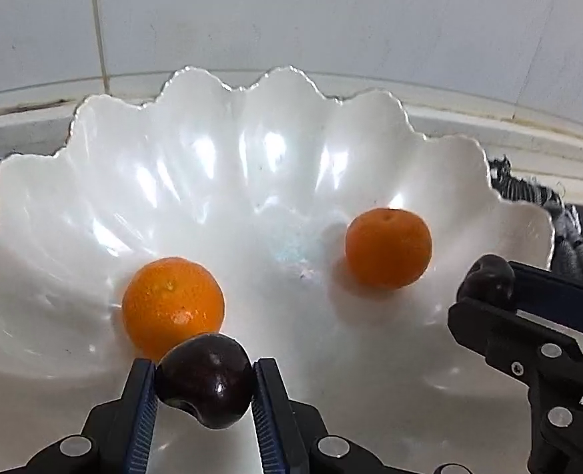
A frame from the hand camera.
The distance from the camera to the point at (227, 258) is 216 millimetres.
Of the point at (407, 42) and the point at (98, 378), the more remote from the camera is the point at (407, 42).
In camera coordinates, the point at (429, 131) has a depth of 310 millimetres.
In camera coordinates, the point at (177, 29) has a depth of 226 millimetres.
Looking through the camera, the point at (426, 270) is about 230 millimetres away.
